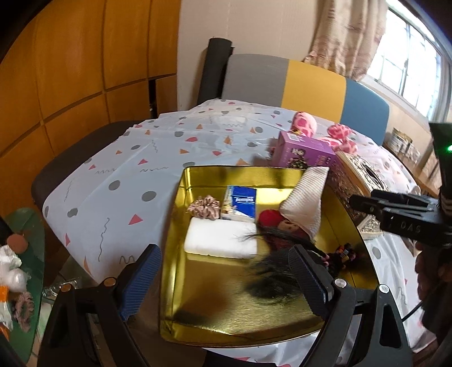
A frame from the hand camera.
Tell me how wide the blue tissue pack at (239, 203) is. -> About 2.0 inches.
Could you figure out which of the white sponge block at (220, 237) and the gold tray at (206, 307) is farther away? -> The white sponge block.
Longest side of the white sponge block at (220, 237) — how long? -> About 3.8 inches.
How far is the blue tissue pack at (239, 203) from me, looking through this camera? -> About 10.7 inches.
